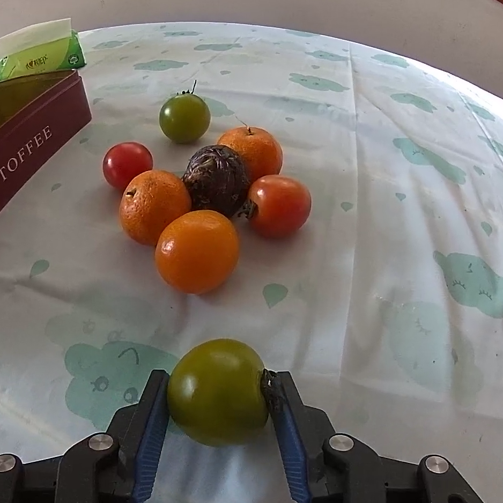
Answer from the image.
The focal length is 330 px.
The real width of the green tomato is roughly 0.030 metres.
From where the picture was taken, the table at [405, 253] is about 0.164 metres away.
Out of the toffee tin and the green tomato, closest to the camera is the green tomato.
